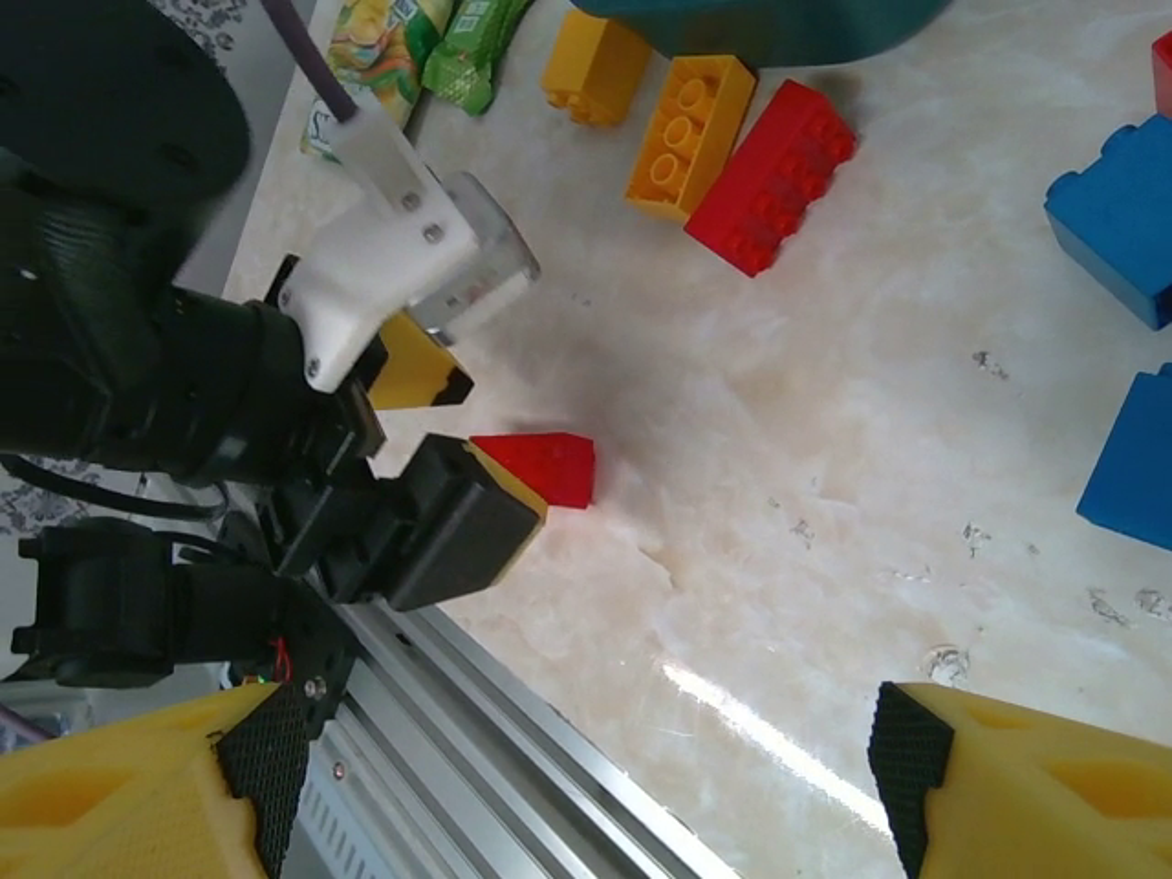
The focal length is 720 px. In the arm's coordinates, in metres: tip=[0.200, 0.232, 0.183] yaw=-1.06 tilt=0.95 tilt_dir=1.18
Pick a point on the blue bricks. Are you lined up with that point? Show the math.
Blue bricks: pixel (1121, 202)
Going straight down, the gripper lands at: (957, 663)
Offset right in the image ≈ 0.062 m
Offset up in the image ≈ 0.117 m
Image right, in the arm's axes = (cos(yaw), sin(yaw)) = (cos(-1.06), sin(-1.06)) = (0.489, -0.872)
Image up, in the arm's axes = (-sin(yaw), cos(yaw)) = (0.872, 0.489)
Move = offset right × image right + offset up × image up = 0.062 × (0.489, -0.872) + 0.117 × (0.872, 0.489) = (0.132, 0.003) m
Goal = tip + move = (0.200, 0.232) + (0.132, 0.003) = (0.332, 0.235) m
Length of the move = √(0.132² + 0.003²) = 0.132 m
Lined up (within 0.02 m)? 0.132 ≥ 0.02, so no
